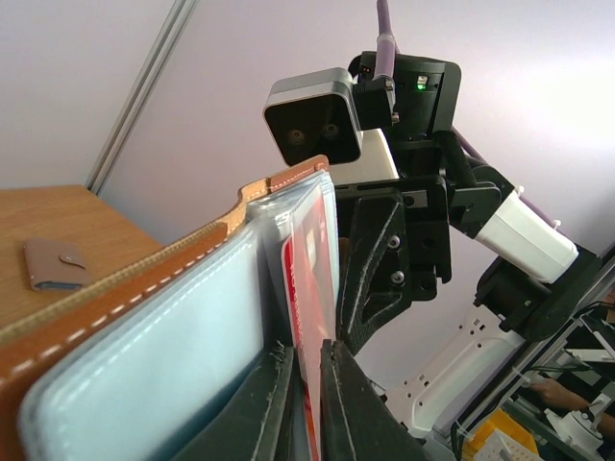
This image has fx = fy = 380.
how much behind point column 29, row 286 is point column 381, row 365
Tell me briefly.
Looks like 0.325 m.

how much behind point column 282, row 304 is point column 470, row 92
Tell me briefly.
Looks like 0.623 m.

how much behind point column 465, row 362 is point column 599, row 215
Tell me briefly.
Looks like 0.236 m.

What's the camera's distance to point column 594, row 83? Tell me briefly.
Close to 0.675 m.

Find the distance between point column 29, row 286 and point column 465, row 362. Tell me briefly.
About 0.609 m apart.

